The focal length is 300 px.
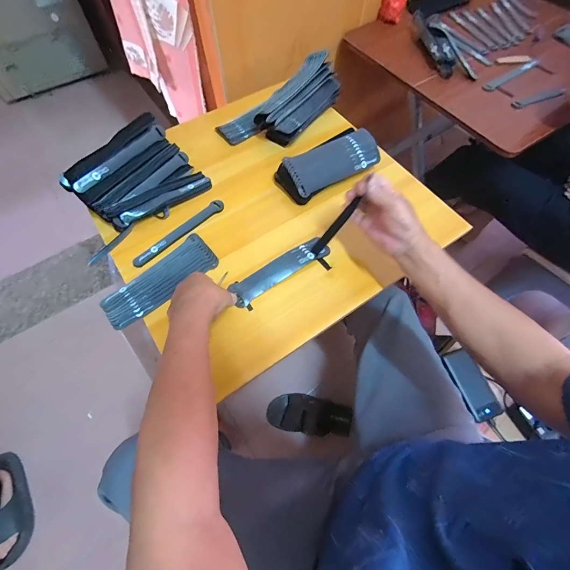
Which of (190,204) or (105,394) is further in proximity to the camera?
(105,394)

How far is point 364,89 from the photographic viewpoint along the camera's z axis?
94.1cm

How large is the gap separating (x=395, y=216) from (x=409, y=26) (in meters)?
0.784

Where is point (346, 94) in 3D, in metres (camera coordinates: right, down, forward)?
(0.198, -0.619, 0.983)

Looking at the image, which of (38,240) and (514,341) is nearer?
(514,341)

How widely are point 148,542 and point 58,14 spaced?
197.1 centimetres

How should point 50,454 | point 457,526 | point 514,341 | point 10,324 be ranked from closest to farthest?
point 457,526, point 514,341, point 50,454, point 10,324

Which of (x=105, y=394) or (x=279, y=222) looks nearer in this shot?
(x=279, y=222)

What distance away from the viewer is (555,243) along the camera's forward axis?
2.427 feet

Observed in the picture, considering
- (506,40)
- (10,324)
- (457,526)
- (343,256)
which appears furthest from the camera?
(10,324)

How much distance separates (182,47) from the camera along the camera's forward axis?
2.439 ft

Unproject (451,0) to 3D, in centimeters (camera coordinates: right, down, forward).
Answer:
(48.7, -83.1, 88.4)

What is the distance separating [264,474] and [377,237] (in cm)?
41.3

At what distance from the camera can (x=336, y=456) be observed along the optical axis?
84.5cm

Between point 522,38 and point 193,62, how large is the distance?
33.54 inches

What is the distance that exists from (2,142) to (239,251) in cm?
185.4

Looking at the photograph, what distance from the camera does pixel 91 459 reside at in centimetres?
99.0

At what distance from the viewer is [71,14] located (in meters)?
1.338

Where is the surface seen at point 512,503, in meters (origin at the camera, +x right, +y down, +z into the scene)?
(0.183, 0.175, 0.244)

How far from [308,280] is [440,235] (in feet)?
1.025

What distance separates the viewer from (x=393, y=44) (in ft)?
2.777

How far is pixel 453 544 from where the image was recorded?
0.773ft

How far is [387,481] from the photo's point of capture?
1.194 feet
